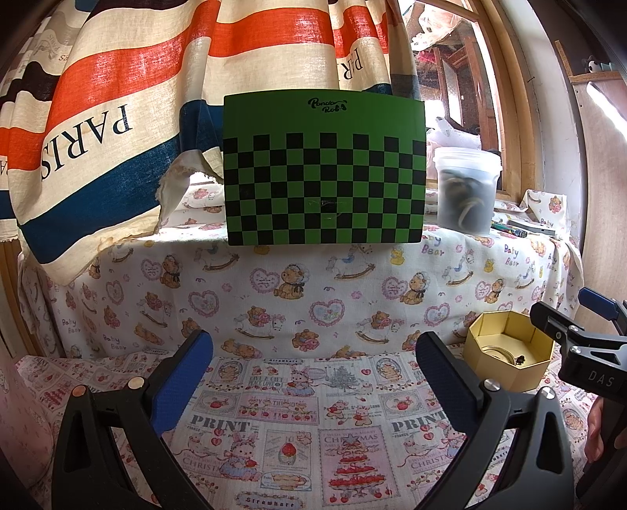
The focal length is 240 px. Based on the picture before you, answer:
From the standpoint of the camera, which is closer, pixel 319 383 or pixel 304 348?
pixel 319 383

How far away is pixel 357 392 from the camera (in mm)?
209

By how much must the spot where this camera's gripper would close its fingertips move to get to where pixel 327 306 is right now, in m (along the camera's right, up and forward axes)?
(0.016, -0.011, 0.114)

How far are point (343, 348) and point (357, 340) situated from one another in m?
0.019

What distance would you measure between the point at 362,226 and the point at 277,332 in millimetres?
143

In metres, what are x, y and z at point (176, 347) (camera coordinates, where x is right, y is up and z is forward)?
(-0.170, -0.107, 0.254)

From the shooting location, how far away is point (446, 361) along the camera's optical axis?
0.077m

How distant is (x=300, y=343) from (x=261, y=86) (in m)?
0.319

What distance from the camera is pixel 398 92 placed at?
0.690ft

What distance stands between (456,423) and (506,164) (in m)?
0.541

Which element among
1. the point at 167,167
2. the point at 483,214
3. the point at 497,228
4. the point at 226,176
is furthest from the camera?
the point at 497,228

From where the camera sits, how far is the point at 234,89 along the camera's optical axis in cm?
24.3

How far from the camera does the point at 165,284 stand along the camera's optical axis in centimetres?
23.0

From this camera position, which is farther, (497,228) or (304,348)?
(497,228)

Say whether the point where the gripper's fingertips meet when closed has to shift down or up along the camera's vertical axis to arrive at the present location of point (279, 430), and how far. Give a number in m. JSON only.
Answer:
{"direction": "down", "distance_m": 0.105}

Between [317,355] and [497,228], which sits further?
[497,228]

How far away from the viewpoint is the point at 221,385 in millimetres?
212

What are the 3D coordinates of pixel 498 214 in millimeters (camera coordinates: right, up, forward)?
(330, 85, 326)

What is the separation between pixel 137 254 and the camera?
0.716 ft

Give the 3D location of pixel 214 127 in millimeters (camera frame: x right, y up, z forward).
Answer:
(-111, 154, 228)

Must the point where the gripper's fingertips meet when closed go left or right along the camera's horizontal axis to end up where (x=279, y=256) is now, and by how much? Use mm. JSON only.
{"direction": "left", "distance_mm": 30}

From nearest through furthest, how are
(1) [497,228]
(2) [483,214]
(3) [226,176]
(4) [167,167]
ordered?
1. (3) [226,176]
2. (4) [167,167]
3. (2) [483,214]
4. (1) [497,228]

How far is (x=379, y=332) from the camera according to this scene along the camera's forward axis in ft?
0.849

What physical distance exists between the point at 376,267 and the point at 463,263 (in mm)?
111

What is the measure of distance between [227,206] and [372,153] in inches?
4.98

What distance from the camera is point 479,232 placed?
0.802 feet

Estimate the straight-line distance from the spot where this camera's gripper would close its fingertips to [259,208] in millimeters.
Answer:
107
